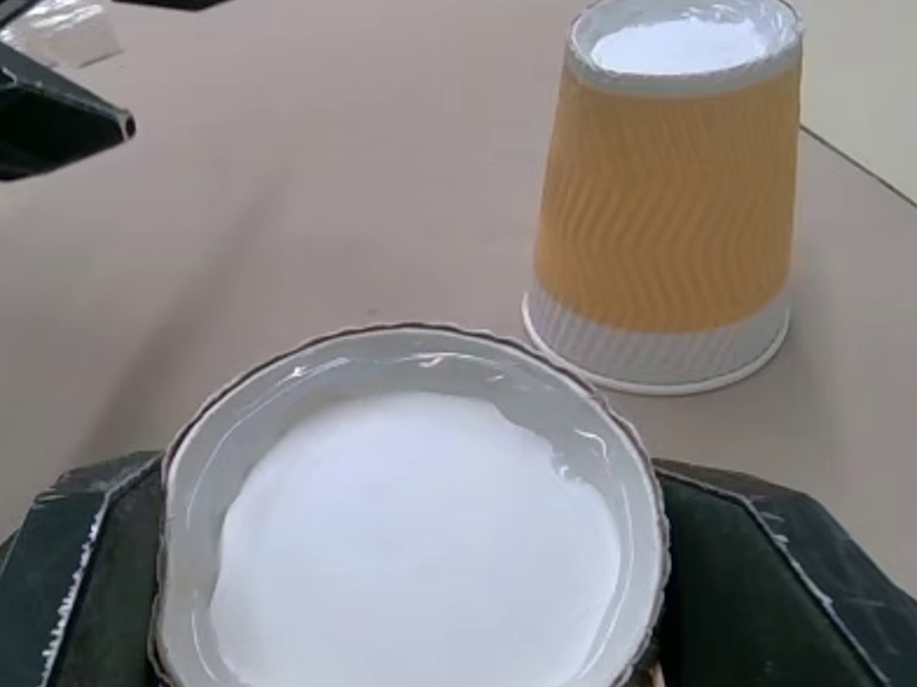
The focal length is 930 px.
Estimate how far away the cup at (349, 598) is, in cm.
9.4
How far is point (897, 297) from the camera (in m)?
0.270
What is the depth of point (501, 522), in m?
0.096
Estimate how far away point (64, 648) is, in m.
0.064
